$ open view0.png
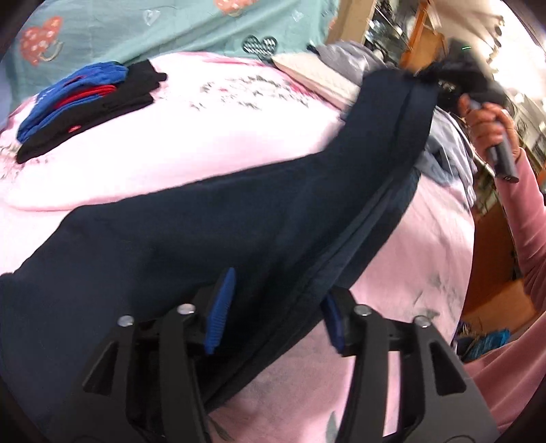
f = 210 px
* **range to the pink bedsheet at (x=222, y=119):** 29.9 cm
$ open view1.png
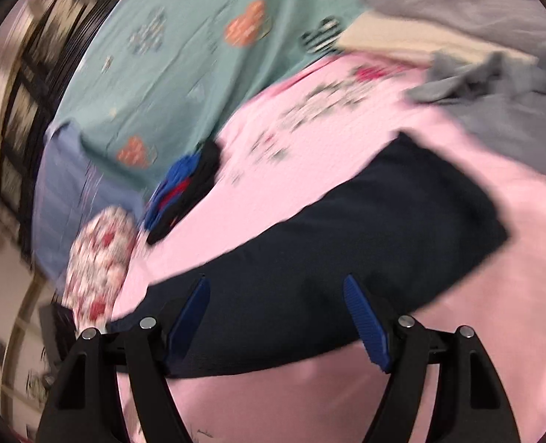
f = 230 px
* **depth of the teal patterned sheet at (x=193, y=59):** 51.6 cm
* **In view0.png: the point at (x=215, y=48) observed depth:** 49.4 cm
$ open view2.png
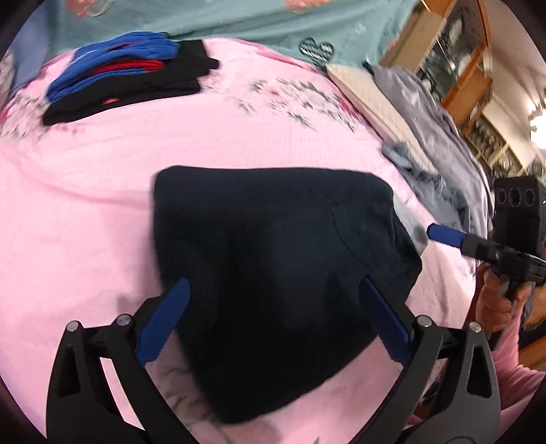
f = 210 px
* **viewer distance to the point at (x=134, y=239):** 14.8 cm
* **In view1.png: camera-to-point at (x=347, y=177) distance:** 23.1 cm
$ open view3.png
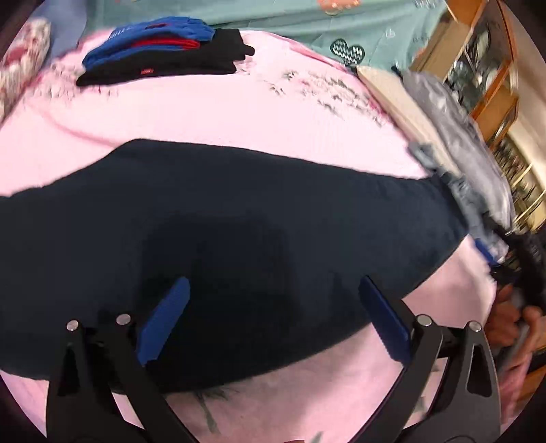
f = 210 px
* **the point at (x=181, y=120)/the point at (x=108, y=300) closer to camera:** the point at (x=108, y=300)
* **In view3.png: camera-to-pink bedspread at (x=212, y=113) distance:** 22.6 cm
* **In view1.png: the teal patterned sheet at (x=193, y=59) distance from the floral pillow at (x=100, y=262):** 72.3 cm
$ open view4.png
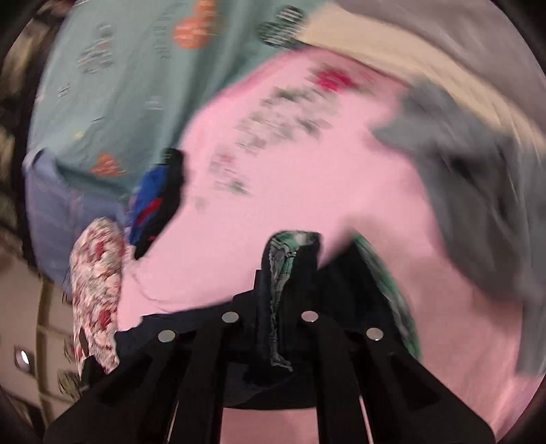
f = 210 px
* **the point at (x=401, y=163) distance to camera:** 16.6 cm
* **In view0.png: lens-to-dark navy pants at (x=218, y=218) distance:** 15.5 cm
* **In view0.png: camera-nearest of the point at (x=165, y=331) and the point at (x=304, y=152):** the point at (x=165, y=331)
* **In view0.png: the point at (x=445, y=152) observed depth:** 34.9 cm
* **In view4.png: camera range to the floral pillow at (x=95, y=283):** 57.2 cm
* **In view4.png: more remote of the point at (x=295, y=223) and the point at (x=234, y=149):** the point at (x=234, y=149)
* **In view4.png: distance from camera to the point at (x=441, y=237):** 11.4 cm
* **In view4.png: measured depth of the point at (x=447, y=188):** 11.9 cm
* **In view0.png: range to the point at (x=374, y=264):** 16.6 cm
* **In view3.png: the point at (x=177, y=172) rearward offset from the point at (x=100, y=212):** 3.7 cm
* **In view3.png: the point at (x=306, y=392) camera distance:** 9.0 cm
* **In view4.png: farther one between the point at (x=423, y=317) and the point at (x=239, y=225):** the point at (x=239, y=225)
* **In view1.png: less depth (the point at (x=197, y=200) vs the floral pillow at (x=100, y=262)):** the point at (x=197, y=200)
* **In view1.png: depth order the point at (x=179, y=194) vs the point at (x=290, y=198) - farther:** the point at (x=179, y=194)
